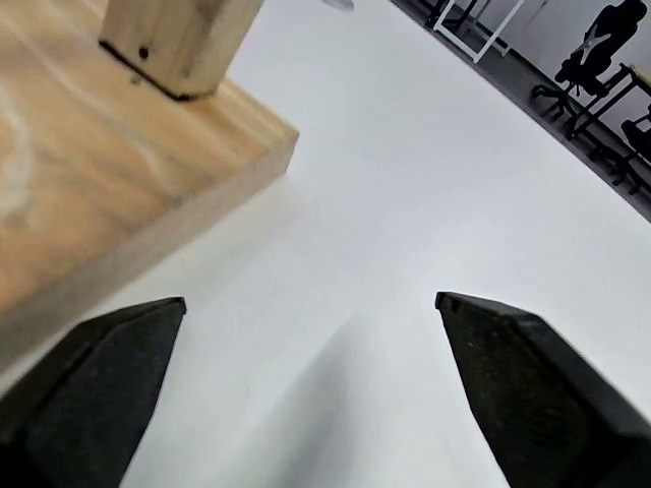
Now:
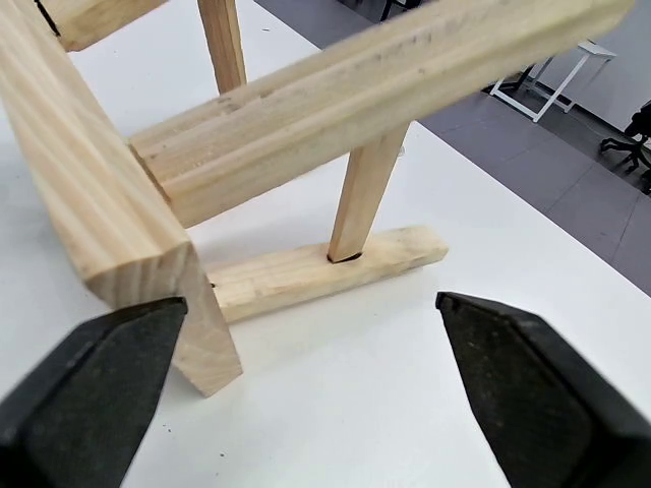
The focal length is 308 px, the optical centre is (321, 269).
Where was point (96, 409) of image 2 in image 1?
on the gripper
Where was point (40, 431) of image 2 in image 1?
on the gripper
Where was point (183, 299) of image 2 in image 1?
on the gripper
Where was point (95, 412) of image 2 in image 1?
on the gripper
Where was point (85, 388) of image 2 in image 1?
on the gripper
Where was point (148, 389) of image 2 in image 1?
on the gripper
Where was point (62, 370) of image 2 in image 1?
on the gripper
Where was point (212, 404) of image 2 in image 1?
out of view
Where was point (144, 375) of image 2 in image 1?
on the gripper
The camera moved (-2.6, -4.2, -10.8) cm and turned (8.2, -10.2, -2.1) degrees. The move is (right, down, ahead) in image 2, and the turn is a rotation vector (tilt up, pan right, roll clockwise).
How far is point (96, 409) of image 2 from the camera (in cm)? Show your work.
In image 1: it moves with the camera, so can't triangulate
Estimated depth ≈ 6.0 cm
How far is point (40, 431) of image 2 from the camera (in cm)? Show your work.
In image 1: it moves with the camera, so can't triangulate
Estimated depth ≈ 4.7 cm
